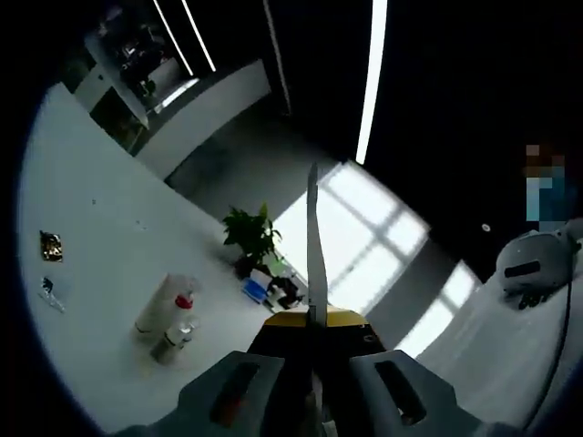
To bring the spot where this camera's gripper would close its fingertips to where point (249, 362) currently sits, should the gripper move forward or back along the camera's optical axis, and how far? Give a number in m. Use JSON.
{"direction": "back", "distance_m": 0.072}

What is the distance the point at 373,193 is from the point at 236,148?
235.9 centimetres

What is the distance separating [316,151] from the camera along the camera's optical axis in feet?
9.669

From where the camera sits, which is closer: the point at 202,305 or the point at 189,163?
the point at 202,305

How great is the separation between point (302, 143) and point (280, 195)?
101.3cm

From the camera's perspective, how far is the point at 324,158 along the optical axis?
2.909 meters

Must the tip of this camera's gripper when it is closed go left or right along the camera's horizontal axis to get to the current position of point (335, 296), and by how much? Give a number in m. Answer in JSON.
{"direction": "right", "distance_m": 0.317}

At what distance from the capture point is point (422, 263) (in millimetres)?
2275

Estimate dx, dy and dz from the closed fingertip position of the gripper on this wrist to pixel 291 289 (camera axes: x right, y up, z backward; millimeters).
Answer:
(-152, -472, -1356)

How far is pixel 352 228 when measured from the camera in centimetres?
254.3

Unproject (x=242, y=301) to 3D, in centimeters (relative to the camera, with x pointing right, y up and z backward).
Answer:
(-30.3, -34.9, -77.6)

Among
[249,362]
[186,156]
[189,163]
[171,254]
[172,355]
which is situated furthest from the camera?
[189,163]

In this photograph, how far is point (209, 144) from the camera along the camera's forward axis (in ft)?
9.781

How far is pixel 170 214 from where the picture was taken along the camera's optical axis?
760mm

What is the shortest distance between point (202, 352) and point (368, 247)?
92.48 inches

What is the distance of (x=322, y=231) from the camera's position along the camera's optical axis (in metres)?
2.561

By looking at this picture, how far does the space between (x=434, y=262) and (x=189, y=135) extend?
3891 mm

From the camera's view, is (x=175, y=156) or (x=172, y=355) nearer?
(x=172, y=355)

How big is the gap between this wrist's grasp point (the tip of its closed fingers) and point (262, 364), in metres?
0.073

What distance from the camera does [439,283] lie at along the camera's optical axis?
7.027 ft

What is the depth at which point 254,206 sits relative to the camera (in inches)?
104.61

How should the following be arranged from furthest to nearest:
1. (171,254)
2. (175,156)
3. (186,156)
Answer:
1. (186,156)
2. (175,156)
3. (171,254)

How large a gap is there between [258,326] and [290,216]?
6.573 ft

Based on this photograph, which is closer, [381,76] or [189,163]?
[381,76]

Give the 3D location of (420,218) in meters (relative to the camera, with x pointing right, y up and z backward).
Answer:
(1.617, 0.072, -2.506)

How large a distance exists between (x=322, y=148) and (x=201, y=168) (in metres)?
2.074

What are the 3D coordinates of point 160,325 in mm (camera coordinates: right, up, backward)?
(-269, -183, -230)
